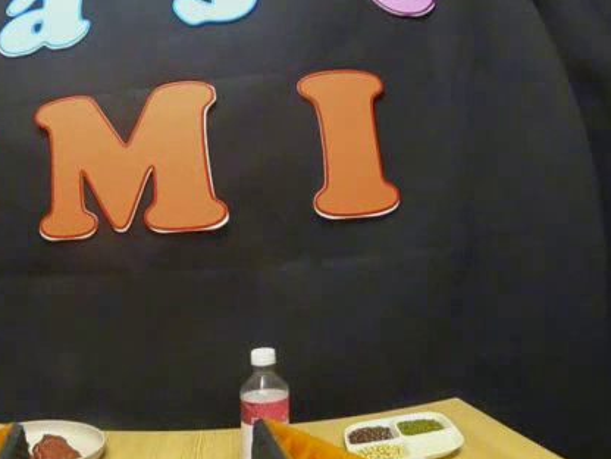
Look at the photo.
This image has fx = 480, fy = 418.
the surface at (378,215) z distance from camera: 32.7 inches
the surface at (403,168) observed depth: 33.3 inches
camera-to-surface at (392,231) distance: 32.7 inches
depth at the surface at (450,259): 33.0 inches
sensor-to-surface at (522,246) distance: 33.3 inches
camera depth of the surface at (315,290): 31.8 inches
3D dist the surface at (378,215) to the surface at (222,128): 12.6 inches
range to the surface at (222,128): 32.2 inches
